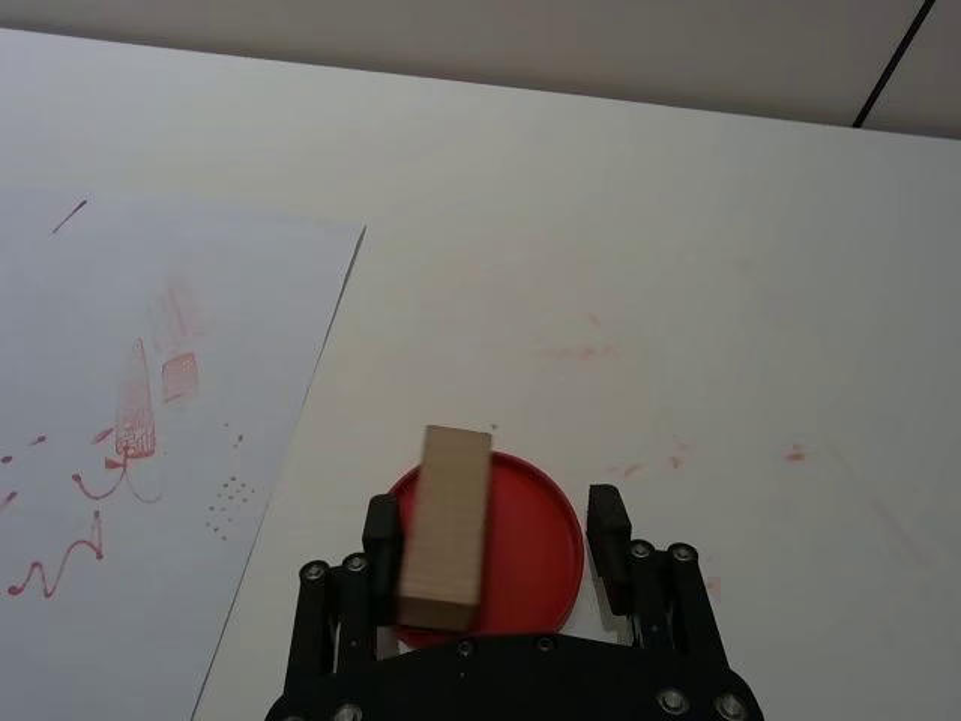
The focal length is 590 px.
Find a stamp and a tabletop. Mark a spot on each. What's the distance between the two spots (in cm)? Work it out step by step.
Stamp: pixel (449, 524), depth ≈ 15.9 cm
Tabletop: pixel (689, 362), depth ≈ 22.5 cm
Gap across the image ≈ 9.8 cm
Depth gap = 22.5 - 15.9 = 6.6 cm
Total distance = √(gap across the image² + depth gap²) = √(9.8² + 6.6²) = 11.8 cm
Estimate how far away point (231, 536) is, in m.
0.19
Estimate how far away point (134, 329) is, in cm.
22.0
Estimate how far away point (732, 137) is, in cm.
29.0
